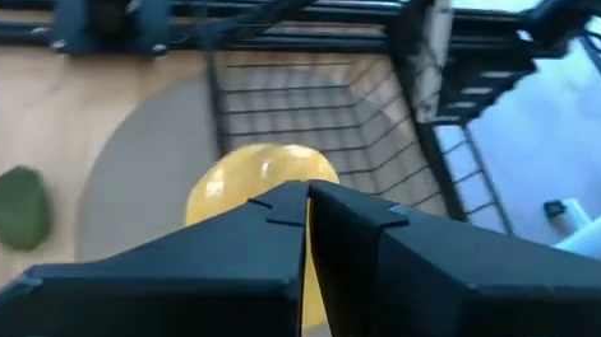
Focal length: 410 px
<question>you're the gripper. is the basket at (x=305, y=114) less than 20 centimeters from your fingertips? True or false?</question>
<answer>False</answer>
